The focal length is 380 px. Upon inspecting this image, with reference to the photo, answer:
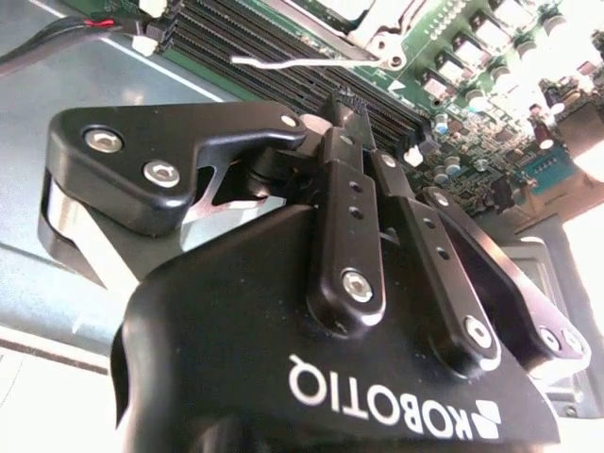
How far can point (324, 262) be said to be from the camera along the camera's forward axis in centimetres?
7.6

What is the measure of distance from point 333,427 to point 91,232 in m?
0.066

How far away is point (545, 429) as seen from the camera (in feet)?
0.249

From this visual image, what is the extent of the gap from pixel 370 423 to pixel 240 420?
0.072 ft

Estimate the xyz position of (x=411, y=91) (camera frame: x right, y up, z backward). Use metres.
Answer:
(0.051, 0.060, -0.171)

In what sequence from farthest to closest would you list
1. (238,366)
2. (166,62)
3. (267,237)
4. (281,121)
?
(166,62)
(281,121)
(267,237)
(238,366)

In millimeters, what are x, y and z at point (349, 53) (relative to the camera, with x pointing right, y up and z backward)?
(20, 69, -154)

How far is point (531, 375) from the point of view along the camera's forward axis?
0.093 m

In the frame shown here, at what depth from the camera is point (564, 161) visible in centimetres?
18.8

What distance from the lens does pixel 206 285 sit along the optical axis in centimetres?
6.7

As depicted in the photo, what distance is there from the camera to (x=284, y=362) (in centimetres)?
6.2

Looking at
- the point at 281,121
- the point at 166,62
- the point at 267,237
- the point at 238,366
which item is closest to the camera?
the point at 238,366

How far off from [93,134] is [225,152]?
3.6 cm

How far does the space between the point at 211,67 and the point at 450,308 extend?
0.146 meters

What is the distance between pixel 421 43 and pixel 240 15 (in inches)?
2.98

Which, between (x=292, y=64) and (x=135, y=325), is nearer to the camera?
(x=135, y=325)

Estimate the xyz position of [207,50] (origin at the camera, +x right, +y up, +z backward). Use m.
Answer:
(-0.042, 0.075, -0.165)

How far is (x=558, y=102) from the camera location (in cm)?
16.7

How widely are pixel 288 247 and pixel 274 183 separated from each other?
0.168ft

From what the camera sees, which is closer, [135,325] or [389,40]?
[135,325]

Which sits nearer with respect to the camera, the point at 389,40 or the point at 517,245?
the point at 389,40

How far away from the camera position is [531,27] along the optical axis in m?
0.148

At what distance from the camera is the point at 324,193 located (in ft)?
0.322
